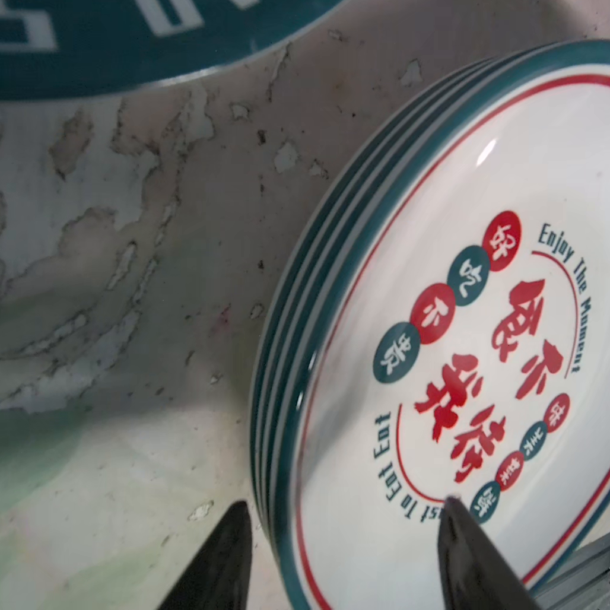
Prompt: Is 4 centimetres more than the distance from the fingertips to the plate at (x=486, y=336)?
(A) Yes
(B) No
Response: B

